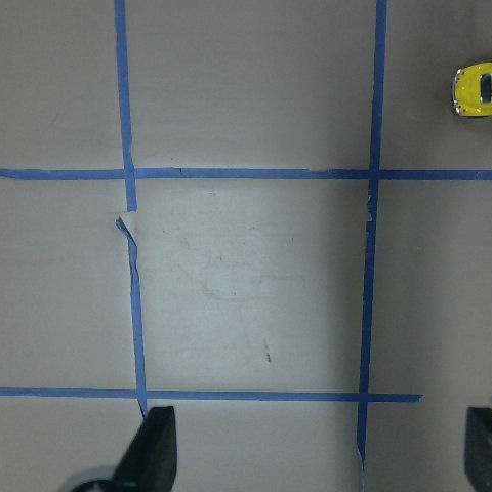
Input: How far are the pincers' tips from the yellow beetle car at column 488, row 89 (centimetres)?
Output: Something like 36.6cm.
